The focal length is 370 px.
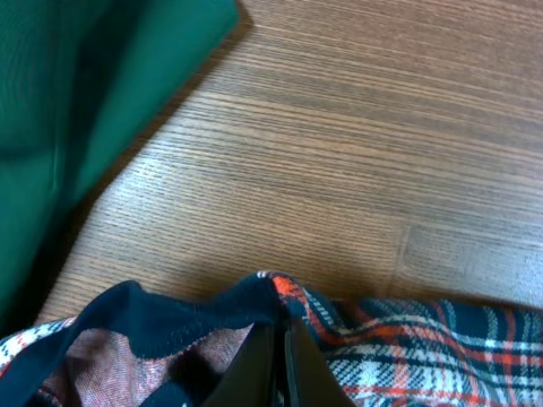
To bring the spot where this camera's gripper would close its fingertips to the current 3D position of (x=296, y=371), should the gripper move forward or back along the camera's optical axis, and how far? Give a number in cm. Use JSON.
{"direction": "back", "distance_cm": 3.0}

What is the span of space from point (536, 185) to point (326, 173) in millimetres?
106

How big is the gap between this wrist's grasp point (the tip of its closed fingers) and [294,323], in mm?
12

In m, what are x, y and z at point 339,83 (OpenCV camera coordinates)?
(0.032, -0.057, 0.172)

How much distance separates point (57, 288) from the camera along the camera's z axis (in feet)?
0.591

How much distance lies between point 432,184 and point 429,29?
0.241 ft

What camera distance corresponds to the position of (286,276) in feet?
0.573

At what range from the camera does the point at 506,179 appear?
0.176 metres

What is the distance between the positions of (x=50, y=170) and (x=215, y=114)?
0.238 feet

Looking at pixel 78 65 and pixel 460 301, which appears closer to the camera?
pixel 78 65

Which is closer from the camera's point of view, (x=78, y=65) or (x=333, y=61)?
(x=78, y=65)

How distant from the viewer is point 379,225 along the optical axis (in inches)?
7.00

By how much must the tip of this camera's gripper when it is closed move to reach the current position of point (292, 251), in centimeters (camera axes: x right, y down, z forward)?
(0.8, -1.0, 8.4)

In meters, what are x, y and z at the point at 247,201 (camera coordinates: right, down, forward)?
(-0.011, -0.001, 0.177)

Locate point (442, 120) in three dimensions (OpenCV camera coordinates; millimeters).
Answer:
(83, -40, 174)

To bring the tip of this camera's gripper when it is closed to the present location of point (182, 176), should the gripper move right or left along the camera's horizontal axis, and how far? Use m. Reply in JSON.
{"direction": "left", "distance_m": 0.044}

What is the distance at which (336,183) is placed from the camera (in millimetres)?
176

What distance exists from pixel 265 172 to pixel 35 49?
9.9cm

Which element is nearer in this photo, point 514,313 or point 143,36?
point 143,36

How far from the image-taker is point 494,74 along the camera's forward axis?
17.2 centimetres

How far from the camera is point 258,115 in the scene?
0.173m

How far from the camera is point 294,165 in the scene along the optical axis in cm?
17.5

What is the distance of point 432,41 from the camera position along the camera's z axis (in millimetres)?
171

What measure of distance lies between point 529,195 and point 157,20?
0.190 meters

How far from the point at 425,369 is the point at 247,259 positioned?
3.63 inches
